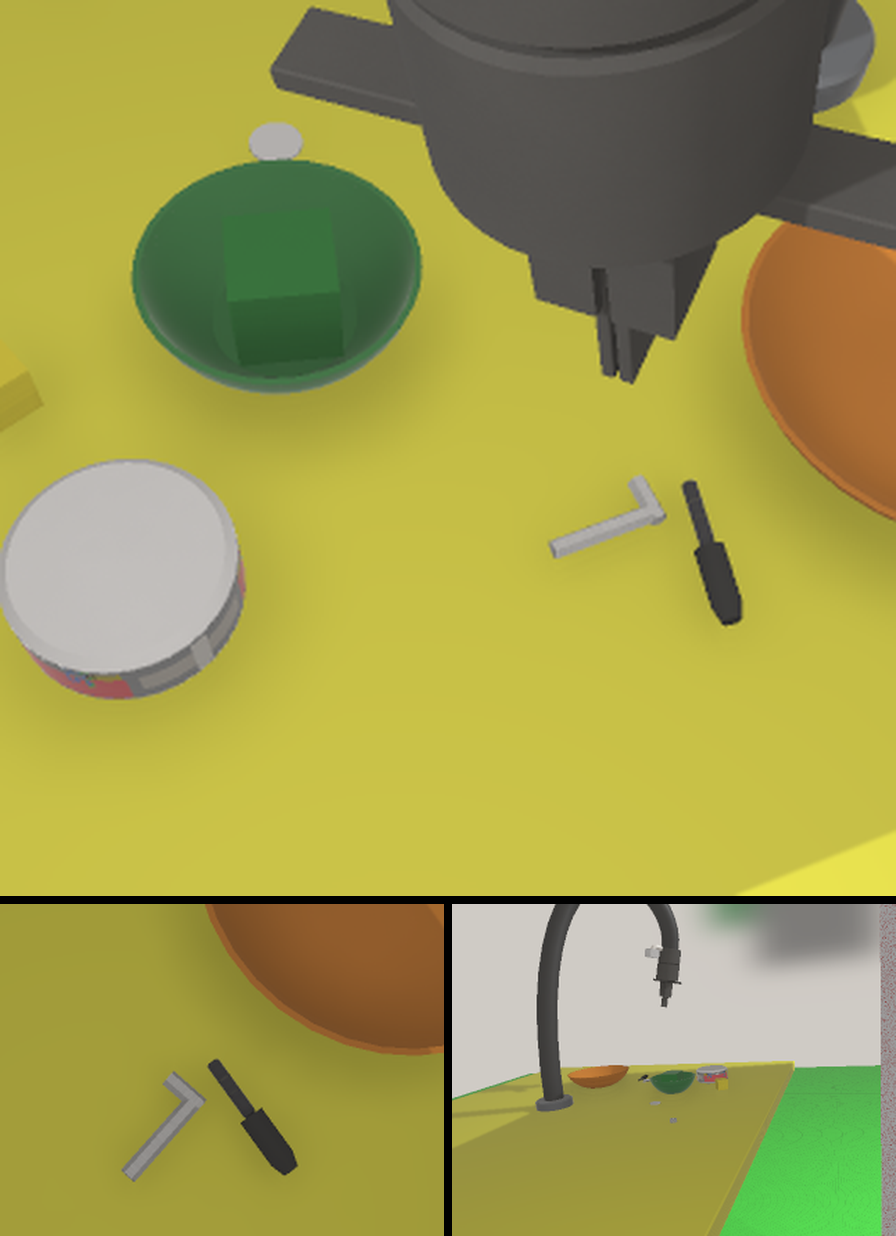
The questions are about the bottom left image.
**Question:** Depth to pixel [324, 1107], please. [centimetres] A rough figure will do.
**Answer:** 36

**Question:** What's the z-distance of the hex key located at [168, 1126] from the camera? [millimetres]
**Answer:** 340

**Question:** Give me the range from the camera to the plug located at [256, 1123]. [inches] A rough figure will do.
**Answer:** 13

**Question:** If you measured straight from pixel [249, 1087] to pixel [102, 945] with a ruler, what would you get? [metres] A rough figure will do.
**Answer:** 0.09

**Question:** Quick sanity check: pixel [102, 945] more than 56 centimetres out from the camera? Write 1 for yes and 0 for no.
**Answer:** 0

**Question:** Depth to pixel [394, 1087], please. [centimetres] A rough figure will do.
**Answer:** 36

